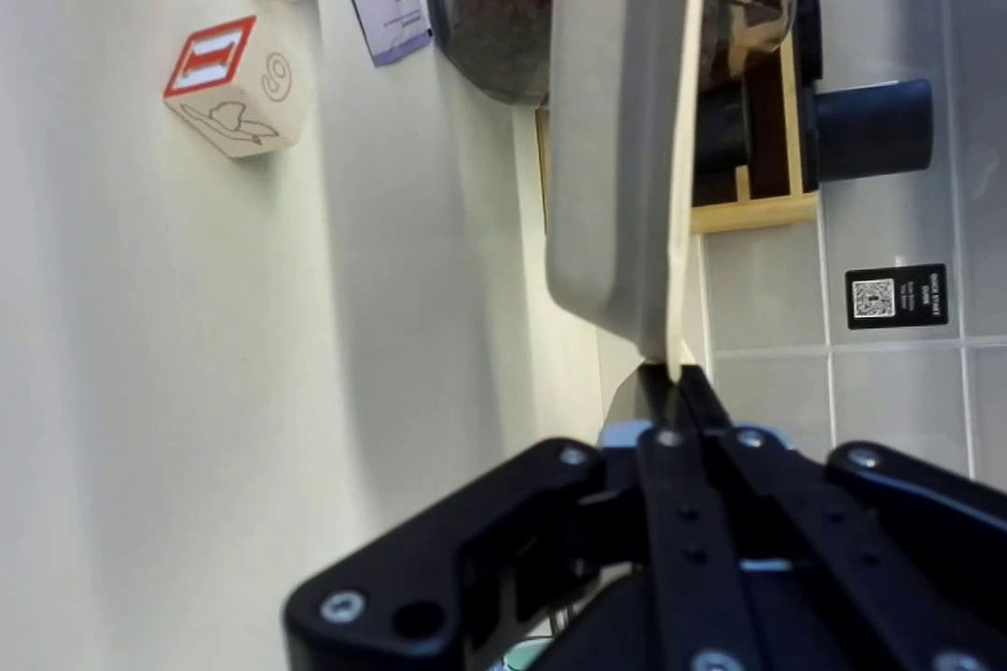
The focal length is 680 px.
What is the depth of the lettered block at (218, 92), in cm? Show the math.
Actual span ≈ 4.5 cm
Endpoints: (166, 104), (304, 73)
Span in pixels = √((304 - 166)² + (104 - 73)²) = 141 px
Depth = focal length × actual span / span in pixels = 680 × 4.5 / 141 = 21.7 cm
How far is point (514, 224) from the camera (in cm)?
47.3
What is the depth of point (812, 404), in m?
0.61
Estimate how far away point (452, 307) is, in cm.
38.0
